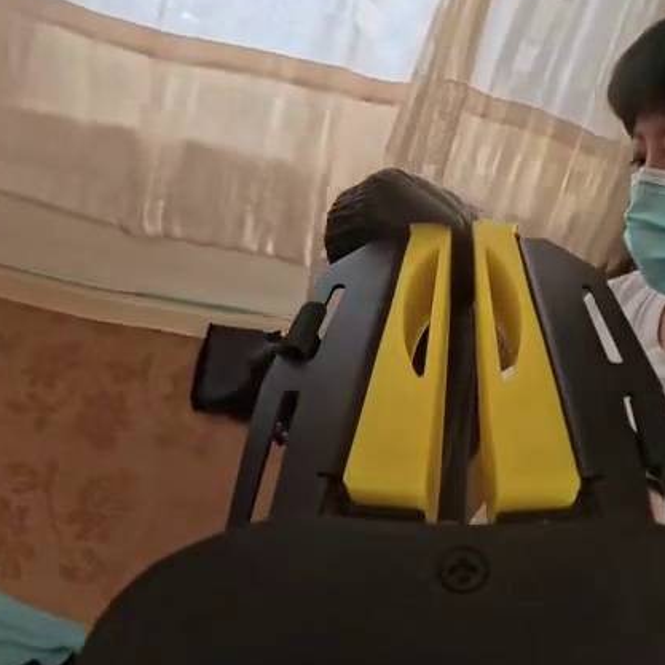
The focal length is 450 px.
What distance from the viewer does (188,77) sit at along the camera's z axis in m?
1.265

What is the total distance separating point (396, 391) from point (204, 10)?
1.485m

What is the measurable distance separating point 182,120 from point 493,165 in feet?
3.588

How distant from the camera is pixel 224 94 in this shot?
4.261ft

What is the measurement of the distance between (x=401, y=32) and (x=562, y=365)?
1.442m

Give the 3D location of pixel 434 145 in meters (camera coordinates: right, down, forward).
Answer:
(0.325, -0.625, 1.396)

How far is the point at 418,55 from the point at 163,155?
90.2 cm

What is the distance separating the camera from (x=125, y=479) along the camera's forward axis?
137.6 cm

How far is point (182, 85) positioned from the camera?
4.186 feet

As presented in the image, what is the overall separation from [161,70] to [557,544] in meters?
1.566

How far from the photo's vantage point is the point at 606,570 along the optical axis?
0.047 meters

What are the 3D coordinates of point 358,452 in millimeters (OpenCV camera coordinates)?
(3, 20, 74)

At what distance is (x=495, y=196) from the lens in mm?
1544

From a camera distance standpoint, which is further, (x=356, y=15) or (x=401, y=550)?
(x=356, y=15)

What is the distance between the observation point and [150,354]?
69.66 inches

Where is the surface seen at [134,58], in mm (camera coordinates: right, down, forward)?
(-686, -794, 1219)

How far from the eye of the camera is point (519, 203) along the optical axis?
5.141 ft

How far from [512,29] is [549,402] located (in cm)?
156.2

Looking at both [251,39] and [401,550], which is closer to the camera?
[401,550]

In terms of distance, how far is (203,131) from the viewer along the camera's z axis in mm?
1366
